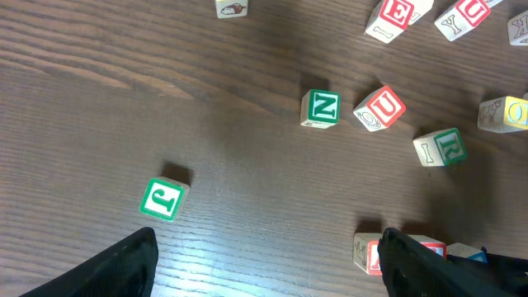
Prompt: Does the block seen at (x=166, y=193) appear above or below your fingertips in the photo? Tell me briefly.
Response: The block seen at (x=166, y=193) appears above the fingertips in the photo.

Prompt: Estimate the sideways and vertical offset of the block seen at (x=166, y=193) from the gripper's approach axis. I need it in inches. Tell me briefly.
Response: Go 3.2 in left and 2.3 in down.

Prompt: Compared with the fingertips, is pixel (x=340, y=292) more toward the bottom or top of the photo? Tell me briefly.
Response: Pixel (x=340, y=292) is closer to the bottom edge than the fingertips.

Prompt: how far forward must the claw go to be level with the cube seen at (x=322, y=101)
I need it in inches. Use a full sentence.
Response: To be level with the cube seen at (x=322, y=101), the gripper must still advance 6.6 in.

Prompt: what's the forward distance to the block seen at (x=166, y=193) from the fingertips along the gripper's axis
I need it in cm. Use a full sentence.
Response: In the gripper's forward direction, the gap from the tips to the block seen at (x=166, y=193) measures 11.3 cm.

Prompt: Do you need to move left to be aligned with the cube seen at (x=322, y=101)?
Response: No.

